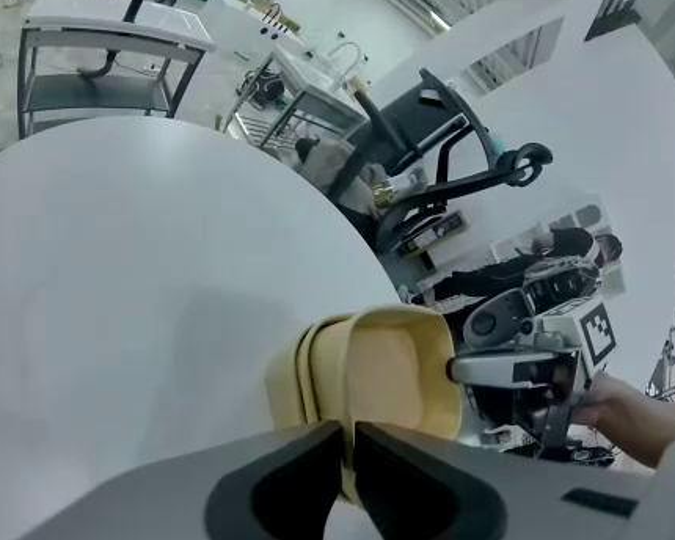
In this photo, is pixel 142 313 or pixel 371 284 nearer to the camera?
pixel 142 313

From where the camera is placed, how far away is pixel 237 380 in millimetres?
151

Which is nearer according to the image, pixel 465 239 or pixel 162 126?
pixel 162 126

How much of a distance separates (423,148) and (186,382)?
4.547 ft

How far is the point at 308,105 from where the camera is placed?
133.2cm

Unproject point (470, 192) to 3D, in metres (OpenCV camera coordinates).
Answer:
(0.421, -0.262, 0.705)

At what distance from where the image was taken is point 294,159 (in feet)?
5.734

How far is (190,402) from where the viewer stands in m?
0.122

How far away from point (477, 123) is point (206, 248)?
4.533ft

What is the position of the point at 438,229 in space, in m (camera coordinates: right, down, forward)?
(0.834, -0.350, 1.900)

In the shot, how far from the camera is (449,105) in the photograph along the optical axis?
1060mm

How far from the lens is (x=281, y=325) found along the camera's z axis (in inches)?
7.88

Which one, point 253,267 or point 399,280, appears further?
point 399,280

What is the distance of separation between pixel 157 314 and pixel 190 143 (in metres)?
0.179

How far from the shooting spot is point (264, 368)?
0.558 ft

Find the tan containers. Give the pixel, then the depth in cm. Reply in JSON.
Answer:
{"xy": [371, 372], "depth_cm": 16.6}

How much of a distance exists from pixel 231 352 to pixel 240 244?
0.099 m

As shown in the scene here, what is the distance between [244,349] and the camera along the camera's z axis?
0.167m
